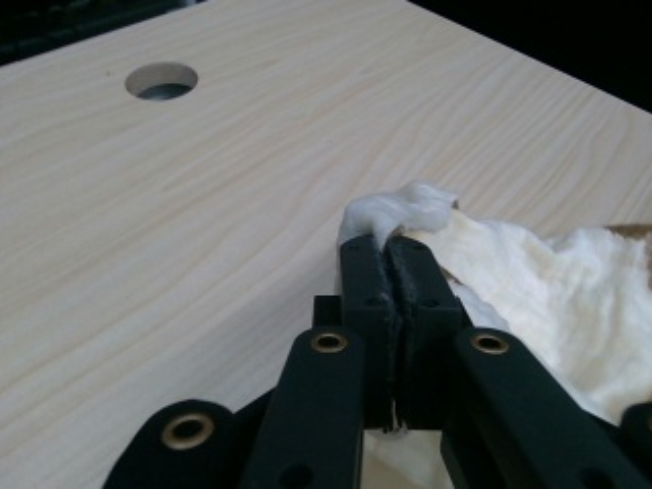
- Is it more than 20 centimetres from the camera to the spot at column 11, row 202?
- yes
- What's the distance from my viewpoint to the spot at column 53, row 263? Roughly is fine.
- around 22 centimetres
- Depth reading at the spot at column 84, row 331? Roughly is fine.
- around 20 centimetres
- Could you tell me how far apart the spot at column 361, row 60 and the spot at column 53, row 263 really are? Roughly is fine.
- around 26 centimetres
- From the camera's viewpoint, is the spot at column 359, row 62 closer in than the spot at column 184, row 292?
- no
